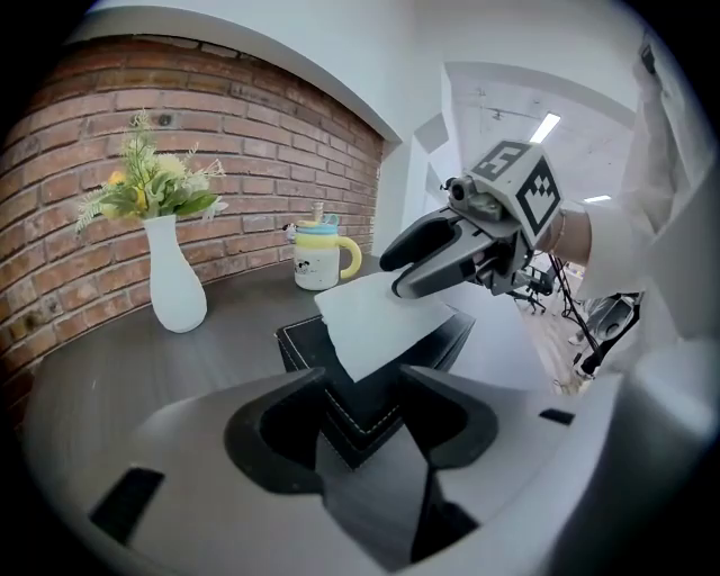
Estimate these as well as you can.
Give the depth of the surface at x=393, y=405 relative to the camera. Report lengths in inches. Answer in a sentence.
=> Seen from the camera, the surface at x=393, y=405 lies at a depth of 3.8in.
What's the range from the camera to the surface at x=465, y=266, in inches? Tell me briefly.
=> The surface at x=465, y=266 is at a depth of 5.5in.
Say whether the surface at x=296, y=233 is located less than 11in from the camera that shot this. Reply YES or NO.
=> NO
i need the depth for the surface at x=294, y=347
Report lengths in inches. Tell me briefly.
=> Measured from the camera, the surface at x=294, y=347 is 5.3in away.
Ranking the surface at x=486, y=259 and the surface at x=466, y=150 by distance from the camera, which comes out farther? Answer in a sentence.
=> Looking at the surface at x=486, y=259 and the surface at x=466, y=150, the one further back is the surface at x=466, y=150.
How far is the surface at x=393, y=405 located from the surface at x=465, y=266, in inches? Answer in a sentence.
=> The Euclidean distance from the surface at x=393, y=405 to the surface at x=465, y=266 measures 5.1in.
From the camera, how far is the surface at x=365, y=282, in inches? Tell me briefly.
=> The camera is separated from the surface at x=365, y=282 by 6.7in.
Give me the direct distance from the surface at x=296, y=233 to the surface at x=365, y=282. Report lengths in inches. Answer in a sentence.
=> The distance separating the surface at x=296, y=233 and the surface at x=365, y=282 is roughly 12.0in.
